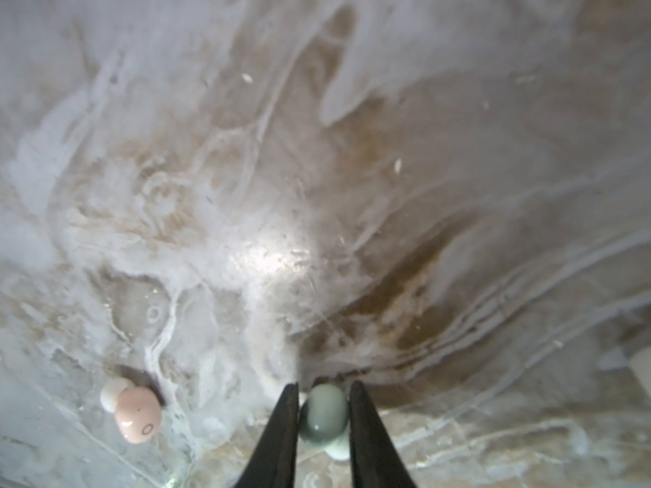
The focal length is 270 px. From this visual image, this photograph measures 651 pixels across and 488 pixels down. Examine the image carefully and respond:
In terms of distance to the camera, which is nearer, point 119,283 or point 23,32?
point 23,32

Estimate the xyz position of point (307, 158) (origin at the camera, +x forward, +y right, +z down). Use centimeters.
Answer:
(6.8, -0.5, -2.0)

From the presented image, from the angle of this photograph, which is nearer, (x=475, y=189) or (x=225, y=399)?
(x=475, y=189)

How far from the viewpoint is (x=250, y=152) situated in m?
0.071

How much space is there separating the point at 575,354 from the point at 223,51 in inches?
4.52

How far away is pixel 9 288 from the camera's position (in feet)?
0.380

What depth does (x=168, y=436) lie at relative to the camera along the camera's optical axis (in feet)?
0.442

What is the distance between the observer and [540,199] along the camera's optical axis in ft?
0.200

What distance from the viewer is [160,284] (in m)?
0.096

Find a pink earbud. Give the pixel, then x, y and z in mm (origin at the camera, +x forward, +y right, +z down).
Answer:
[136,414], at (112, -78, 65)

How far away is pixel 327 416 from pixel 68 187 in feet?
0.356

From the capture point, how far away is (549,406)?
0.081 m

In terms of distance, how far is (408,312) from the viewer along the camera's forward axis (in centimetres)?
7.9

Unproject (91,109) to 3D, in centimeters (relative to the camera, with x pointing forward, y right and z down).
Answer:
(7.6, -6.5, -3.5)

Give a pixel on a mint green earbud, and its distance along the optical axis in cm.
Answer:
(322, 416), 8.7 cm

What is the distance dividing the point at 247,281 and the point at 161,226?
31 mm

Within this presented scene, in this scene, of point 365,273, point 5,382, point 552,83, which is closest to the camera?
point 552,83

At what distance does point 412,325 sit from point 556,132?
0.055m

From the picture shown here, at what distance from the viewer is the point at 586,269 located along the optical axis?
6.5 cm
